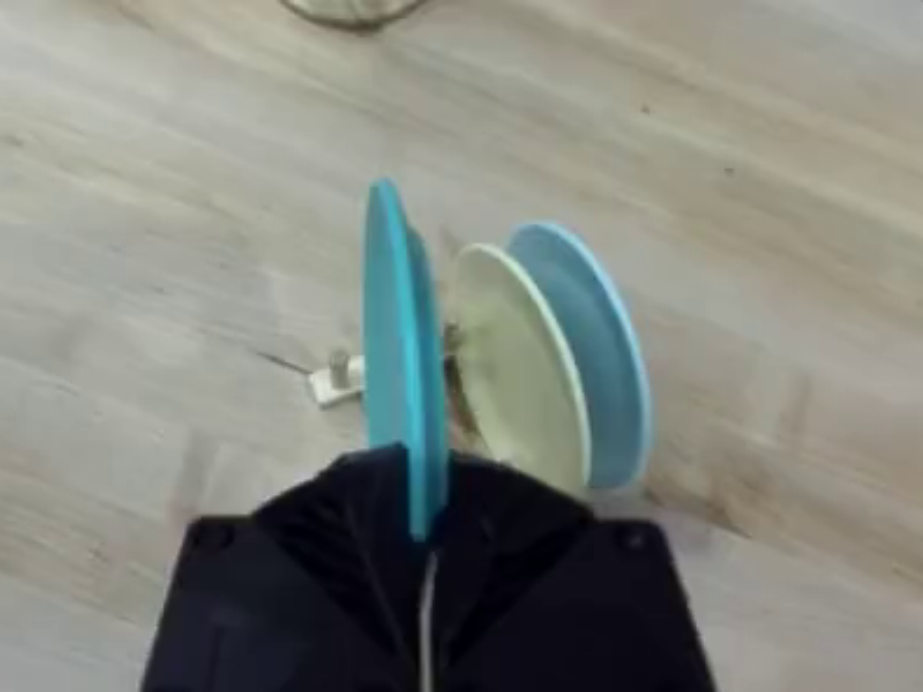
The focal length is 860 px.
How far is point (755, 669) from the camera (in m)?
0.40
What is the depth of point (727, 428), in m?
0.42
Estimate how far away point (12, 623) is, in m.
0.38
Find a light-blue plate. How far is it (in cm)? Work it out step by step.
Location: (575, 284)
Endpoints: (547, 222), (636, 478)
Span in the image = √((636 − 547)² + (478 − 222)²) = 271 px
Actual span ≈ 10.3 cm
Distance from the camera = focal length × actual span ÷ span in the image = 860 × 10.3 ÷ 271 = 32.7 cm
